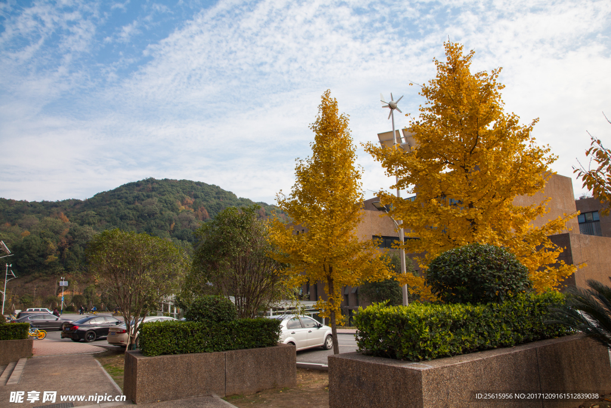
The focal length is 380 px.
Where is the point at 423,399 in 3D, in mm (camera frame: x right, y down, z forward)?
(1108, 1825, 3592)

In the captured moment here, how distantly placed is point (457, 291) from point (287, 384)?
4.73m

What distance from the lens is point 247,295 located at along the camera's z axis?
11.2 m

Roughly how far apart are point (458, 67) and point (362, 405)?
7.74 meters

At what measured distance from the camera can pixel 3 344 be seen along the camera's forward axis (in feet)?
39.6

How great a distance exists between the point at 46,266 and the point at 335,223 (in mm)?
90451

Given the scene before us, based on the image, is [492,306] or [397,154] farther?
[397,154]

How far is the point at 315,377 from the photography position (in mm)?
9727

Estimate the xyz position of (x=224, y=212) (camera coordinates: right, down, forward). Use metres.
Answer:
(-2.36, 0.24, 11.20)

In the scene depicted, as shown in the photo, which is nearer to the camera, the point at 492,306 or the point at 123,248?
the point at 492,306

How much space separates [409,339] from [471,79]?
6.60m

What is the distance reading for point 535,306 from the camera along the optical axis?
222 inches

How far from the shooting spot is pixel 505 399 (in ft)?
14.1

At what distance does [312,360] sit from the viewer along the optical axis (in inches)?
500

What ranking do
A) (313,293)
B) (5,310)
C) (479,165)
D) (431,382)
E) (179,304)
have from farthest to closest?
(5,310) → (313,293) → (179,304) → (479,165) → (431,382)

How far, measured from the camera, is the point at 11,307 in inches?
2132

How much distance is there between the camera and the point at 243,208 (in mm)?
11500

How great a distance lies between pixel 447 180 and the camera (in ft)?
25.2

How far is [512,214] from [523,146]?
1393 mm

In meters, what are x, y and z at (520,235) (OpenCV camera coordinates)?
(4.19, 0.60, 7.48)

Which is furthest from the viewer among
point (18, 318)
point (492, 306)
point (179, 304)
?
point (18, 318)

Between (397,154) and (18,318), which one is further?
(18,318)

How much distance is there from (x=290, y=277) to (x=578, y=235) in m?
26.0
